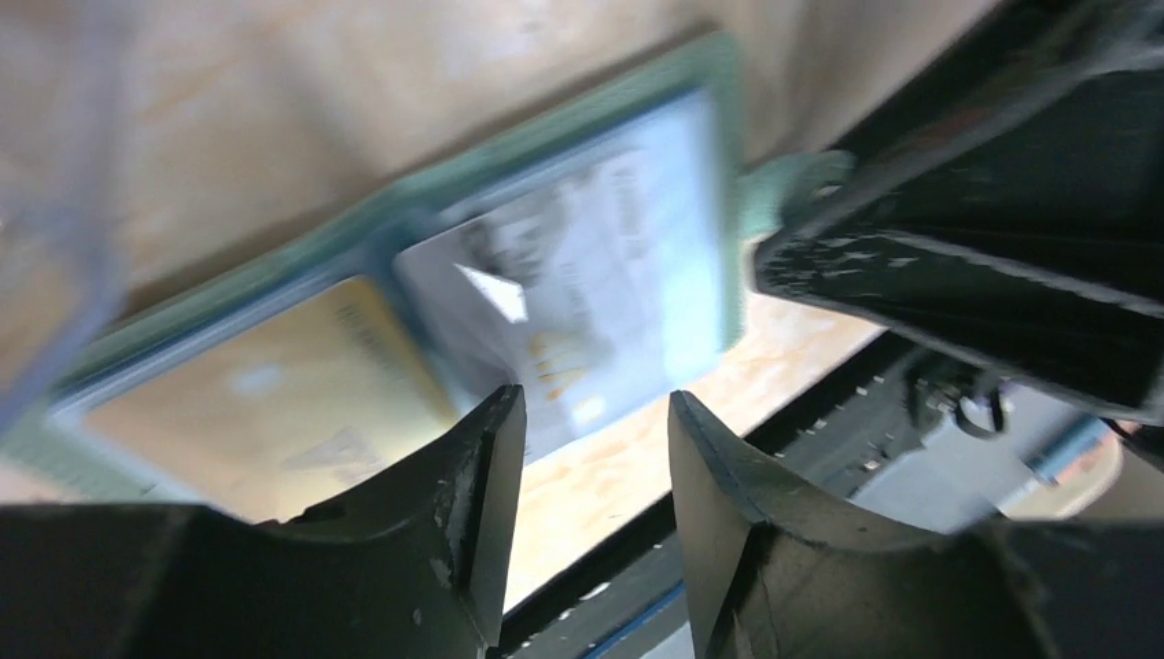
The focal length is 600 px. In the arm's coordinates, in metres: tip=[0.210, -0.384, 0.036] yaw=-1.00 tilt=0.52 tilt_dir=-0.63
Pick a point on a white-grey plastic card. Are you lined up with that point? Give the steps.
White-grey plastic card: at (590, 276)
Where the gripper would land: (569, 375)
Error right in the picture ≈ 0.006 m
Error up in the picture ≈ 0.031 m
Picture right, in the arm's axes = (cos(yaw), sin(yaw)) = (cos(-1.00), sin(-1.00)) = (0.540, -0.841)
Picture up, in the arm's axes = (-sin(yaw), cos(yaw)) = (0.841, 0.540)
Move = error right × picture right + error up × picture up = 0.006 × (0.540, -0.841) + 0.031 × (0.841, 0.540) = (0.029, 0.012) m
Goal = tip + move = (0.210, -0.384) + (0.029, 0.012) = (0.239, -0.372) m
Distance to move = √(0.029² + 0.012²) = 0.031 m
Lined up (within 0.02 m)? 0.031 ≥ 0.02, so no
